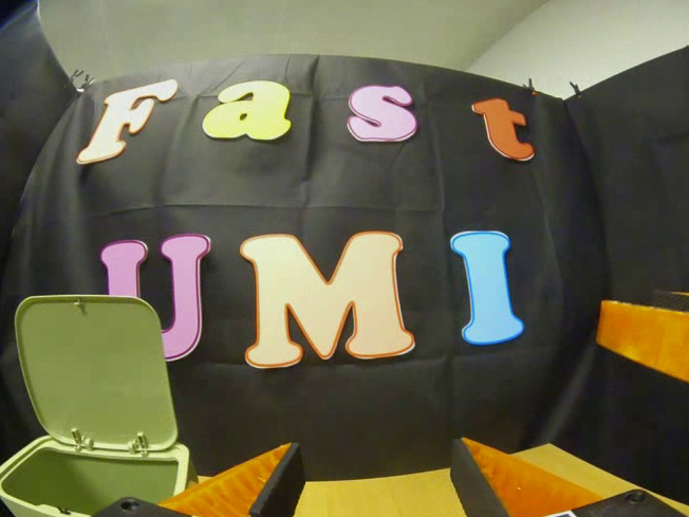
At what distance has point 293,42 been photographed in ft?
5.74

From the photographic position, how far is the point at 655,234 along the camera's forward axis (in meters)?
0.64

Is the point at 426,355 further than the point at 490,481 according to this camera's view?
Yes

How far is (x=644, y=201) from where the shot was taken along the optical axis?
685 millimetres

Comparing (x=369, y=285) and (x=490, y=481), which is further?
(x=369, y=285)

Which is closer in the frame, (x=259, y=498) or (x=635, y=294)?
(x=259, y=498)

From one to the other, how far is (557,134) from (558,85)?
58.8cm

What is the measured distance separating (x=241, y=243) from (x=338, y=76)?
22.69 inches

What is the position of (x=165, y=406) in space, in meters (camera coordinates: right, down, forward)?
(-0.189, 0.164, 0.281)

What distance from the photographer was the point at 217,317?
2.071 feet

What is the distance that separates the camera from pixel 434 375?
0.65 metres

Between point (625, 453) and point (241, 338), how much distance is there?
102.1 cm

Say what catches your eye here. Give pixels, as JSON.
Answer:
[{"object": "garbage bin", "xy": [89, 483]}]

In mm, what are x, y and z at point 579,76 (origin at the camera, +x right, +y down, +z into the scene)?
(944, -920, 971)

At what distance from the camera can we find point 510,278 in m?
0.71

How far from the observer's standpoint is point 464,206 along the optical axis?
74.9cm

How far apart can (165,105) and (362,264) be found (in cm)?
71.8

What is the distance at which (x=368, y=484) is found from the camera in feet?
1.79
